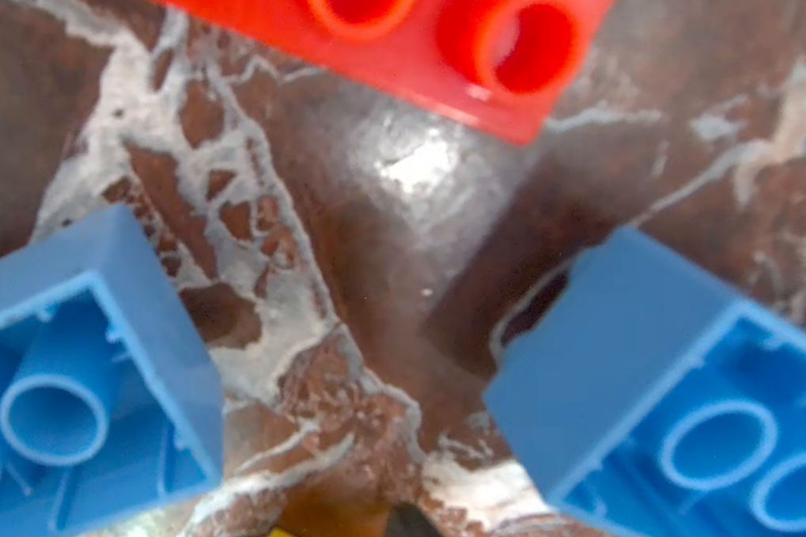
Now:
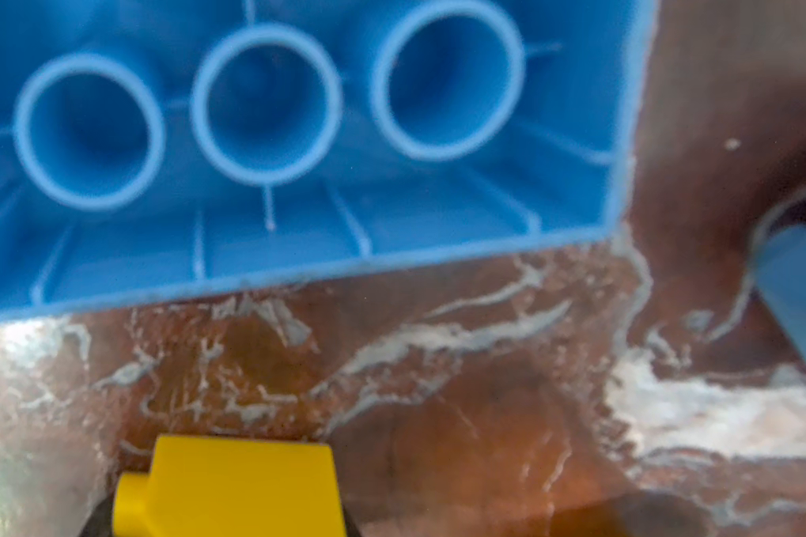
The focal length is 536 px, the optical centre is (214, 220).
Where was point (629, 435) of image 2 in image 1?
[470, 516]
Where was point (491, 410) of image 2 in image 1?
[332, 523]
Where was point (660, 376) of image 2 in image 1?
[470, 467]
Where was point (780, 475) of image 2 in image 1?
hidden
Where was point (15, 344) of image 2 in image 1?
out of view
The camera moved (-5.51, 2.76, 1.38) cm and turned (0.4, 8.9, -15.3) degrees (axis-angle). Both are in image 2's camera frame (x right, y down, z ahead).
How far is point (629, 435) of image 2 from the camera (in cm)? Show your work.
Same point in image 1: (470, 516)
Lens distortion: small, but non-square pixels can throw off triangulation
Depth by eye ~ 9.3 cm
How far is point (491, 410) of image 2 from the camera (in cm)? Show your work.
Same point in image 1: (332, 523)
Lens distortion: small, but non-square pixels can throw off triangulation
Depth by eye ~ 9.0 cm
